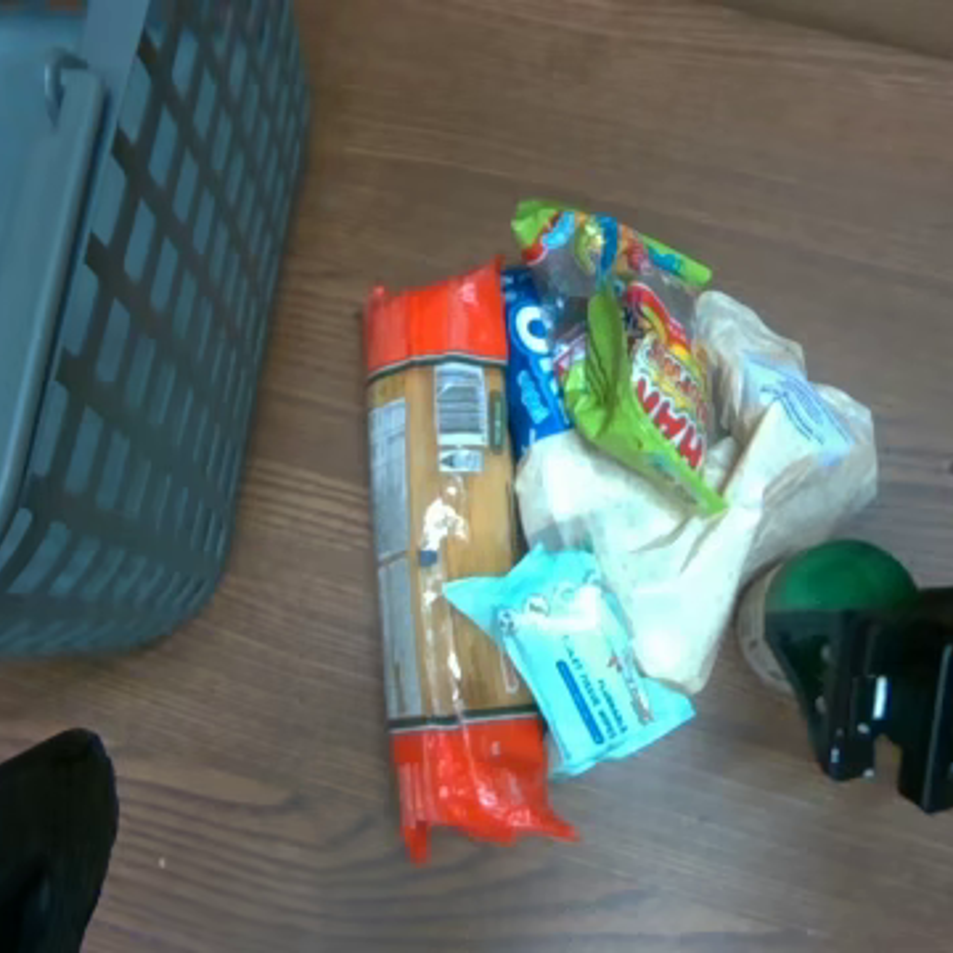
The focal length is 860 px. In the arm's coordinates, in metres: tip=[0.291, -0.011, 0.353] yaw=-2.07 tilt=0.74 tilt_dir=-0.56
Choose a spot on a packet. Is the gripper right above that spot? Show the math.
Packet: pixel (544, 610)
Where the gripper would land: (514, 740)
Offset right in the picture ≈ 0.012 m
Offset up in the picture ≈ 0.058 m
Picture right, in the arm's axes = (cos(yaw), sin(yaw)) = (cos(-2.07), sin(-2.07)) = (-0.479, -0.878)
Picture up, in the arm's axes = (-sin(yaw), cos(yaw)) = (0.878, -0.479)
Move = offset right × picture right + offset up × picture up = 0.012 × (-0.479, -0.878) + 0.058 × (0.878, -0.479) = (0.045, -0.038) m
New position = tip + move = (0.291, -0.011) + (0.045, -0.038) = (0.336, -0.049) m
Distance to move = √(0.045² + (-0.038)²) = 0.059 m
Lined up (within 0.02 m)? 0.059 ≥ 0.02, so no
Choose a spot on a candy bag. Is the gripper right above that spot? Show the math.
Candy bag: pixel (620, 281)
Where the gripper would land: (514, 740)
Offset right in the picture ≈ 0.046 m
Offset up in the picture ≈ 0.213 m
Picture right, in the arm's axes = (cos(yaw), sin(yaw)) = (cos(-2.07), sin(-2.07)) = (-0.479, -0.878)
Picture up, in the arm's axes = (-sin(yaw), cos(yaw)) = (0.878, -0.479)
Move = offset right × picture right + offset up × picture up = 0.046 × (-0.479, -0.878) + 0.213 × (0.878, -0.479) = (0.165, -0.142) m
New position = tip + move = (0.291, -0.011) + (0.165, -0.142) = (0.456, -0.153) m
Distance to move = √(0.165² + (-0.142)²) = 0.218 m
Lined up (within 0.02 m)? 0.218 ≥ 0.02, so no
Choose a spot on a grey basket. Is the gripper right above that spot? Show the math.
Grey basket: pixel (51, 194)
Where the gripper would land: (514, 740)
Offset right in the picture ≈ -0.120 m
Offset up in the picture ≈ 0.130 m
Picture right, in the arm's axes = (cos(yaw), sin(yaw)) = (cos(-2.07), sin(-2.07)) = (-0.479, -0.878)
Picture up, in the arm's axes = (-sin(yaw), cos(yaw)) = (0.878, -0.479)
Move = offset right × picture right + offset up × picture up = -0.120 × (-0.479, -0.878) + 0.130 × (0.878, -0.479) = (0.172, 0.043) m
New position = tip + move = (0.291, -0.011) + (0.172, 0.043) = (0.463, 0.032) m
Distance to move = √(0.172² + 0.043²) = 0.177 m
Lined up (within 0.02 m)? 0.177 ≥ 0.02, so no
